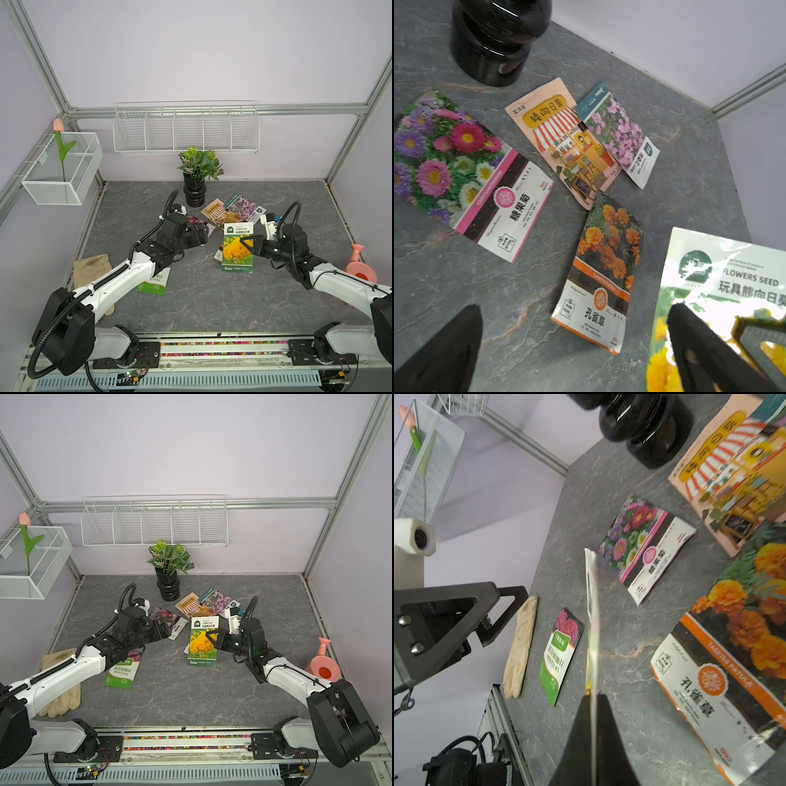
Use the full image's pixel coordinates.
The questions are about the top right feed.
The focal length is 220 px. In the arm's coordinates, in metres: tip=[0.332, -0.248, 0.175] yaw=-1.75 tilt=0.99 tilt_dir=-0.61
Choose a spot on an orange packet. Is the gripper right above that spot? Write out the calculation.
Orange packet: at (607, 265)
Going straight down, the gripper lands at: (486, 302)
Offset right in the picture ≈ 0.150 m
Offset up in the picture ≈ 0.040 m
Picture right, in the arm's axes = (cos(yaw), sin(yaw)) = (cos(-1.75), sin(-1.75)) = (-0.178, -0.984)
Picture up, in the arm's axes = (-sin(yaw), cos(yaw)) = (0.984, -0.178)
Move = offset right * picture right + offset up * picture up = 0.150 * (-0.178, -0.984) + 0.040 * (0.984, -0.178) = (0.013, -0.155) m
New position = tip + move = (0.332, -0.248) + (0.013, -0.155) = (0.345, -0.403) m
Distance to move = sqrt(0.013^2 + (-0.155)^2) = 0.156 m
Lined up (within 0.02 m)? 0.156 >= 0.02, so no
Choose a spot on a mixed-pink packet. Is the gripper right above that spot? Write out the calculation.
Mixed-pink packet: at (444, 163)
Going straight down, the gripper lands at: (486, 302)
Offset right in the picture ≈ -0.062 m
Offset up in the picture ≈ 0.127 m
Picture right, in the arm's axes = (cos(yaw), sin(yaw)) = (cos(-1.75), sin(-1.75)) = (-0.178, -0.984)
Picture up, in the arm's axes = (-sin(yaw), cos(yaw)) = (0.984, -0.178)
Move = offset right * picture right + offset up * picture up = -0.062 * (-0.178, -0.984) + 0.127 * (0.984, -0.178) = (0.136, 0.038) m
New position = tip + move = (0.332, -0.248) + (0.136, 0.038) = (0.468, -0.210) m
Distance to move = sqrt(0.136^2 + 0.038^2) = 0.141 m
Lined up (within 0.02 m)? 0.141 >= 0.02, so no
